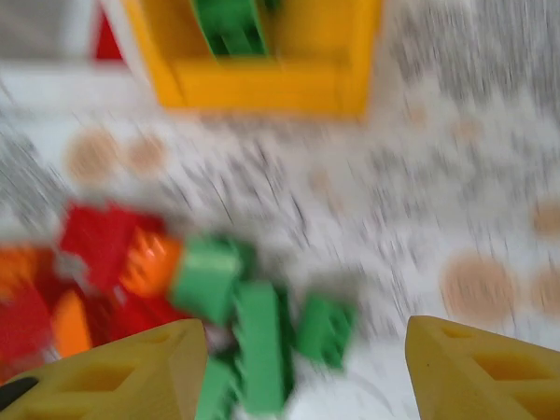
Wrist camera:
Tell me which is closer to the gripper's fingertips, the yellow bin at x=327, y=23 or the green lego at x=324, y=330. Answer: the green lego
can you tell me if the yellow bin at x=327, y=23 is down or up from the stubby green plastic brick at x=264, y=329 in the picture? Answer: up
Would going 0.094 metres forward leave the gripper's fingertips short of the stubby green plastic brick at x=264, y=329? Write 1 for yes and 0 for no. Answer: 0
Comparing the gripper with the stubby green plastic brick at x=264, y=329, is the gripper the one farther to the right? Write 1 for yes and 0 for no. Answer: 1
